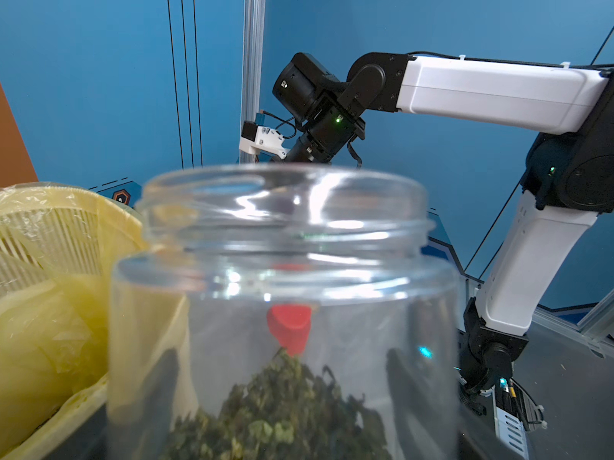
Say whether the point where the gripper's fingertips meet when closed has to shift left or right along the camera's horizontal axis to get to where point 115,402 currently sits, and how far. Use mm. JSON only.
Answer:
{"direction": "left", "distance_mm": 27}

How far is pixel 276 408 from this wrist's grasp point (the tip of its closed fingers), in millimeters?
52

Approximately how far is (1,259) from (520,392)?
0.767m

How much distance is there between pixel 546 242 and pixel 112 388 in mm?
440

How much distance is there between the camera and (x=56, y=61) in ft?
1.300

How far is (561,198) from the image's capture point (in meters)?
0.300

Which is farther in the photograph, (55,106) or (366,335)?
(55,106)

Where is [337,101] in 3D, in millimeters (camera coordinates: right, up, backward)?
(38, 157, -339)

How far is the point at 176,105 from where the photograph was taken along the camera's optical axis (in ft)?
2.037

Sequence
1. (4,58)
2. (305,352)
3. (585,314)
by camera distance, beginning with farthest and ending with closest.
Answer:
(585,314) > (4,58) > (305,352)

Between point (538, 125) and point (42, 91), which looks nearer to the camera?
point (538, 125)

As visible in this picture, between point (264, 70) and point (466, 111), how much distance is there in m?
0.662

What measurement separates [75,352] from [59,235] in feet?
0.502

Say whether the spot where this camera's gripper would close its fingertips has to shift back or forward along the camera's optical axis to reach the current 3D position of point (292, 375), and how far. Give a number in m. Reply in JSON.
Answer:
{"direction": "back", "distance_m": 0.046}

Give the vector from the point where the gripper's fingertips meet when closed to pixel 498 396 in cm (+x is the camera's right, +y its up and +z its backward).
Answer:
(34.3, -22.5, -39.5)

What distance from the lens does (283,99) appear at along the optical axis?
0.358 m

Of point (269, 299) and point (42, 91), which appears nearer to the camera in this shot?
point (269, 299)

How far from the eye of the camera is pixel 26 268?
9.25 inches

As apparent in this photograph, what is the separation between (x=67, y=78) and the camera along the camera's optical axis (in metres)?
0.415

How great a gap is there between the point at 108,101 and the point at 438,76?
1.928 feet

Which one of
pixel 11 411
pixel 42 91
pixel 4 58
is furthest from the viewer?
pixel 42 91

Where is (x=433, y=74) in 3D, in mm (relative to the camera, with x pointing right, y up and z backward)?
(141, 164, -303)

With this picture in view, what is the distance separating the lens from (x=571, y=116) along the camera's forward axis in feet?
0.938

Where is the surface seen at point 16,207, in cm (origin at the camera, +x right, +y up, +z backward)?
(-27.4, 2.0, -21.7)

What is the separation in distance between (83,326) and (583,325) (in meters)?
0.999

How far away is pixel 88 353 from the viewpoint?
0.306 metres

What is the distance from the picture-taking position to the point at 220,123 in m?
0.770
